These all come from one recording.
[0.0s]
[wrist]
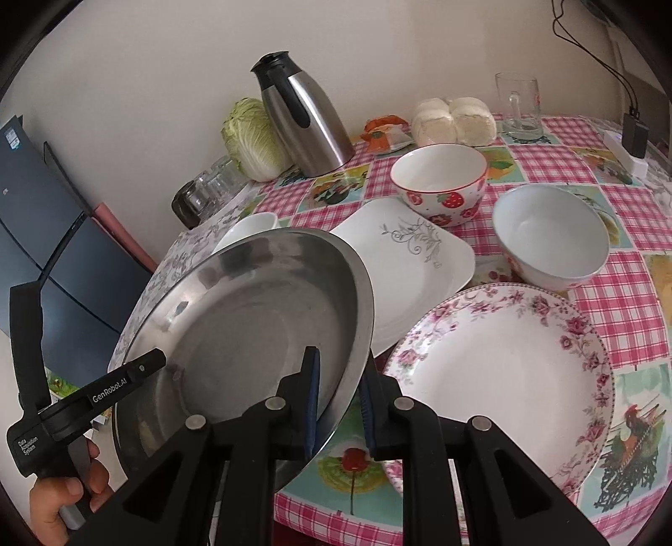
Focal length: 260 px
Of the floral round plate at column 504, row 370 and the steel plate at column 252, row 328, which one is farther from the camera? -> The steel plate.
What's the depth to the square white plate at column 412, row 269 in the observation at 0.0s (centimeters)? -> 25.0 cm.
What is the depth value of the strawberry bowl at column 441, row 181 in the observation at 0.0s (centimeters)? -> 29.7 cm.
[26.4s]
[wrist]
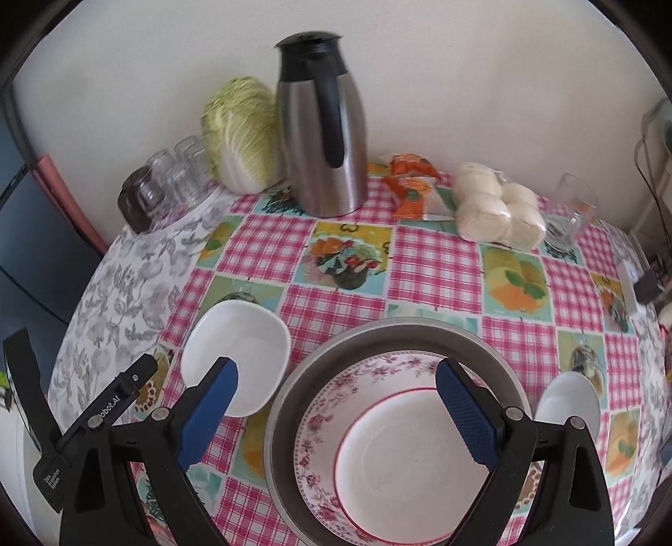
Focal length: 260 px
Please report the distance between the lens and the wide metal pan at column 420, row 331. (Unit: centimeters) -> 22.7 cm.
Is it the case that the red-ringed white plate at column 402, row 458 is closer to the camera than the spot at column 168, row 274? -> Yep.
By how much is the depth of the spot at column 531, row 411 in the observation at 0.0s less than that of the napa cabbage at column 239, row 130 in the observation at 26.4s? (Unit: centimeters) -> 17.7 cm.
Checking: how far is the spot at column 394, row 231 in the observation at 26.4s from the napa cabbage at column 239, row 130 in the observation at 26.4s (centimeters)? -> 27.5 cm.
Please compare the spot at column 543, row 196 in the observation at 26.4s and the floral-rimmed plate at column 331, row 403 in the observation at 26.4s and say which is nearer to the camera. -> The floral-rimmed plate at column 331, row 403 in the observation at 26.4s.
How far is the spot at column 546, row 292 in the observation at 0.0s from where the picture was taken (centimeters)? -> 14.9 cm.
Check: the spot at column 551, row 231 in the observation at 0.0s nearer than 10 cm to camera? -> Nope.
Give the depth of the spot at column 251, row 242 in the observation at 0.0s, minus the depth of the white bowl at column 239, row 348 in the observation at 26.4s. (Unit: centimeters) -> -5.6 cm.
